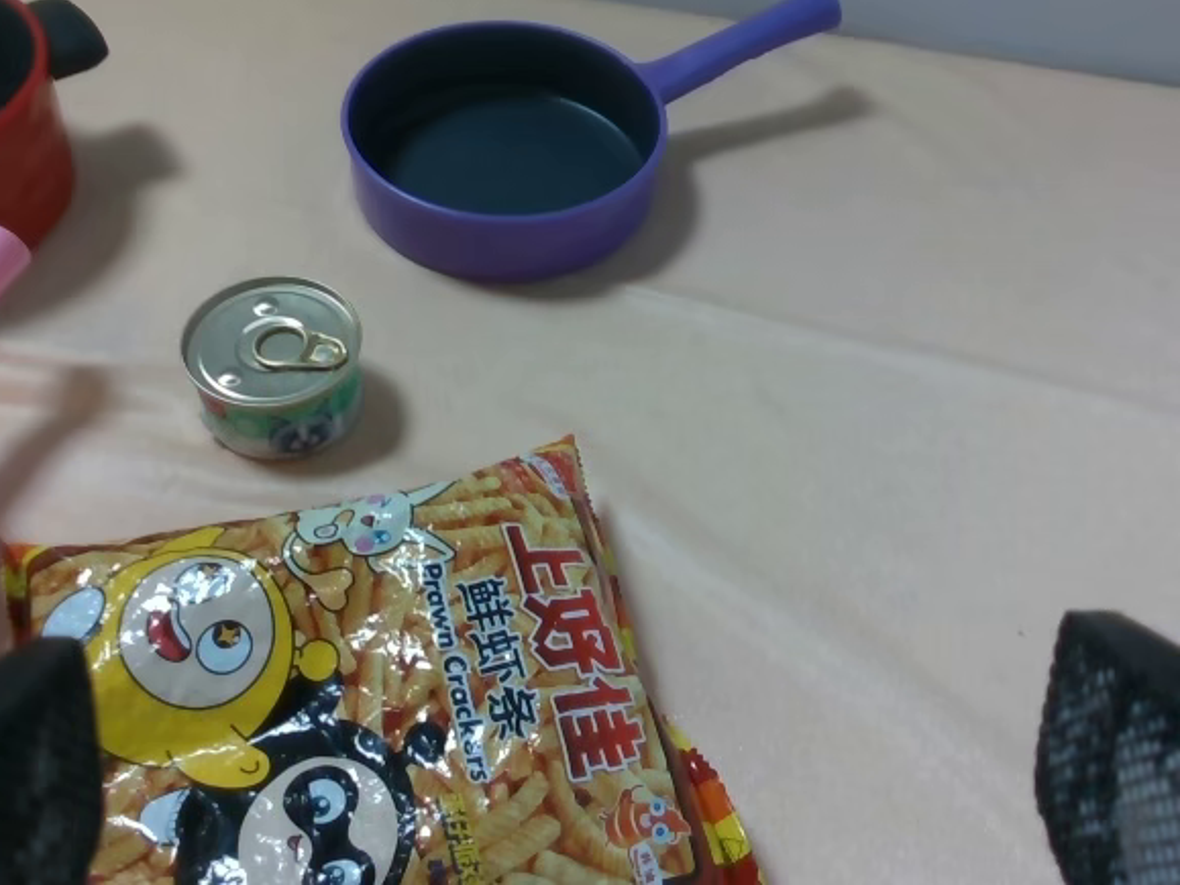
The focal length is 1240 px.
Can I get the width of the small round silver-lidded tin can in cm?

6.1

I want to know how far the small round silver-lidded tin can is from the camera. I need it in cm.

45.2

